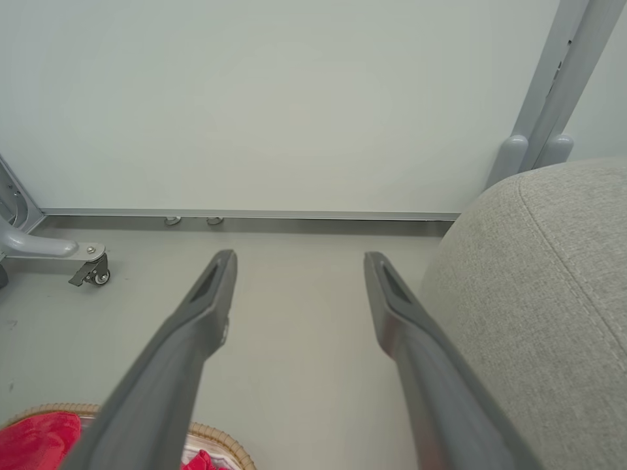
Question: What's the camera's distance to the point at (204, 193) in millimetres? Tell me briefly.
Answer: The depth of the point at (204, 193) is 620 mm.

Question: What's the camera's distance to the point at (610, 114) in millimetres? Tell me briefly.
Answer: The depth of the point at (610, 114) is 483 mm.

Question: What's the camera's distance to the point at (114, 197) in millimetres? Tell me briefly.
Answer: The depth of the point at (114, 197) is 635 mm.

